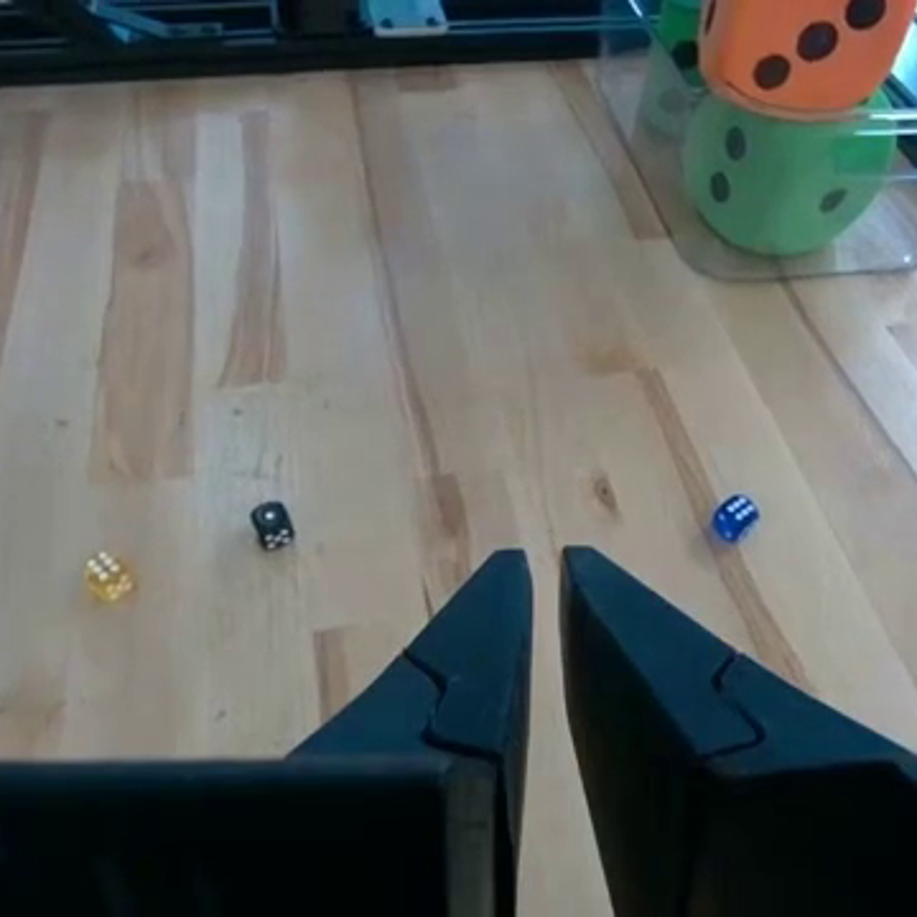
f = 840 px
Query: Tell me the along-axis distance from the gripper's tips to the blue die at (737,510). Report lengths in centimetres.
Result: 21.6 centimetres
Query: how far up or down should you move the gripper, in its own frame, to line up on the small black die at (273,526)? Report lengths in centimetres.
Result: down by 8.4 centimetres
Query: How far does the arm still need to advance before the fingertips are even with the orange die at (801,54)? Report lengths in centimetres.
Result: 31.3 centimetres
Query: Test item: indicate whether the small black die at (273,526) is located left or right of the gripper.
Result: left
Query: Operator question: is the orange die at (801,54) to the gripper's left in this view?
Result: nope
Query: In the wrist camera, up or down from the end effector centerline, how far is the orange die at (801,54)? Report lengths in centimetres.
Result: up by 9.4 centimetres
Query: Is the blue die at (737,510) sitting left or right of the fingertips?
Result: right
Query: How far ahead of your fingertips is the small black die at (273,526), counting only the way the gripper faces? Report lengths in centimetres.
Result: 19.9 centimetres
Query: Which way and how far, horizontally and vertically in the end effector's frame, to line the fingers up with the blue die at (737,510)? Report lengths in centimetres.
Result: right by 9.3 centimetres; down by 8.5 centimetres
